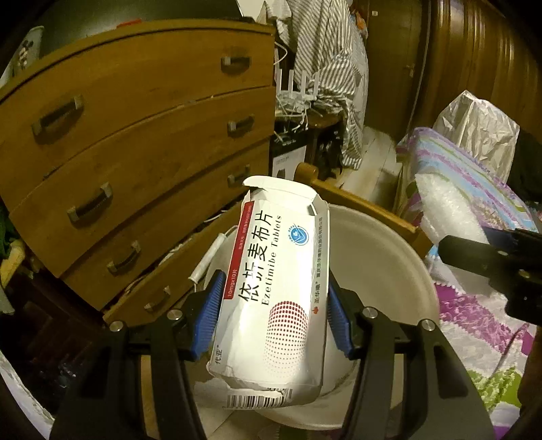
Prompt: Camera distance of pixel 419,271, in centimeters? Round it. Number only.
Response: 19

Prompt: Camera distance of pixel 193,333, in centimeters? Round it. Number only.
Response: 7

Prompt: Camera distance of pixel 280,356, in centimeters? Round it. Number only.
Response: 8

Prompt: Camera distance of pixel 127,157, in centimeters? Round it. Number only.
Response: 32

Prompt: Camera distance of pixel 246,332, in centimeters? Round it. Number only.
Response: 8

